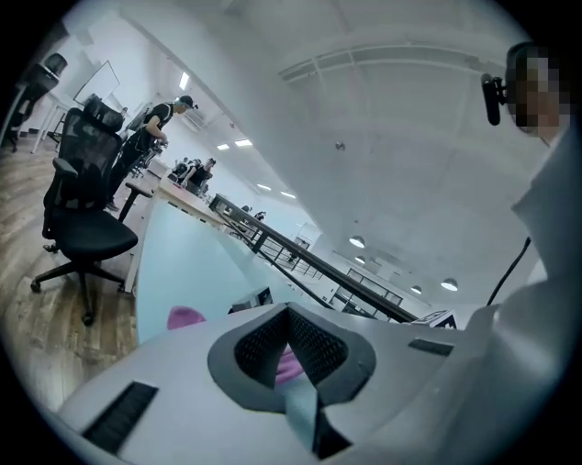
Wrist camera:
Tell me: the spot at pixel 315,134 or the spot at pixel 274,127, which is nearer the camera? The spot at pixel 274,127.
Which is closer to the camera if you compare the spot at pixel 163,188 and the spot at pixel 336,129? The spot at pixel 163,188.
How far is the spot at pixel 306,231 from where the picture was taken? Around 5.69m.
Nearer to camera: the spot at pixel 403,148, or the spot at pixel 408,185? The spot at pixel 403,148.
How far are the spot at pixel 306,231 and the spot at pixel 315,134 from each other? Around 3.68m.
